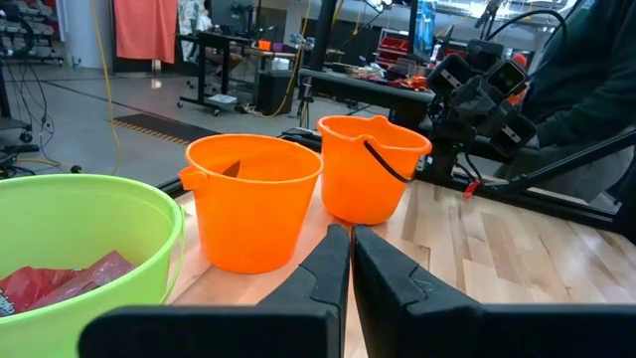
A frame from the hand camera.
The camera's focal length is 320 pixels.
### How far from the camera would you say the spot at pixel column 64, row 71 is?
The spot at pixel column 64, row 71 sits about 4.945 m away.

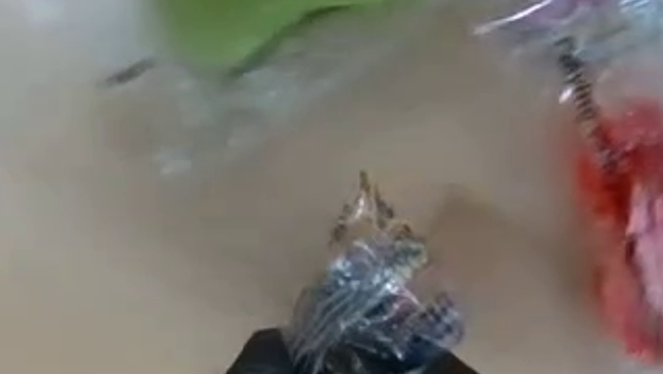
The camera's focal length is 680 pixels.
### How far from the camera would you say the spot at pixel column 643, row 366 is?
The spot at pixel column 643, row 366 sits about 0.125 m away.

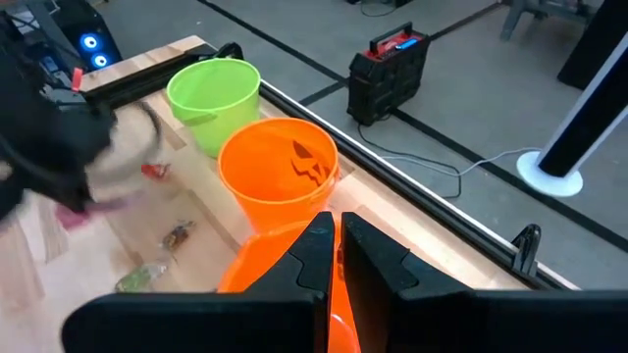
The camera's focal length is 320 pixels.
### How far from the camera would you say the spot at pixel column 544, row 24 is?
The spot at pixel column 544, row 24 sits about 2.825 m away.

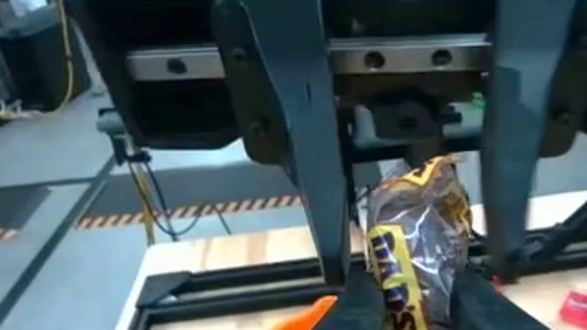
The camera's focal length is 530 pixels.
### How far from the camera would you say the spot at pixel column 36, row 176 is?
The spot at pixel column 36, row 176 sits about 3.415 m away.

